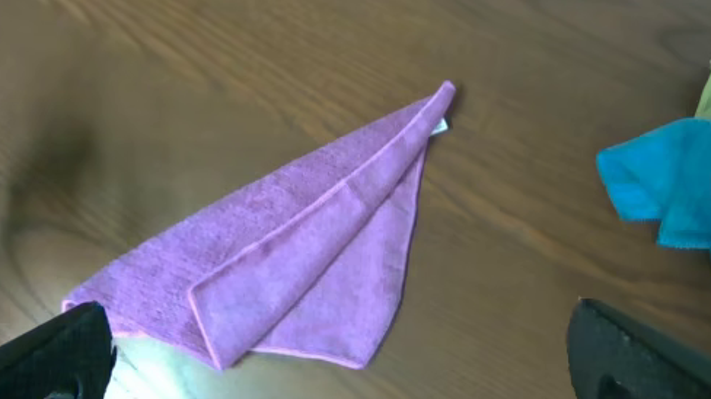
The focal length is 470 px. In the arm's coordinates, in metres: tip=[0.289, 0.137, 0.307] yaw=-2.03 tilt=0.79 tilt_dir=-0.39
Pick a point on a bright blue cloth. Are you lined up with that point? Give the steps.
Bright blue cloth: at (704, 175)
Where the gripper would land if it went straight down: (361, 342)
Error right in the picture ~ 0.278 m
Error up in the picture ~ 0.128 m
Picture right, in the arm's axes = (cos(yaw), sin(yaw)) = (cos(-2.03), sin(-2.03)) = (-0.443, -0.896)
Picture up, in the arm's axes = (-sin(yaw), cos(yaw)) = (0.896, -0.443)
Move = error right * picture right + error up * picture up = 0.278 * (-0.443, -0.896) + 0.128 * (0.896, -0.443) = (-0.008, -0.306) m
Target = tip + move = (0.289, 0.137) + (-0.008, -0.306) = (0.281, -0.169) m
Length of the move = sqrt((-0.008)**2 + (-0.306)**2) = 0.306 m
Lined up (within 0.02 m)? 0.306 >= 0.02, so no
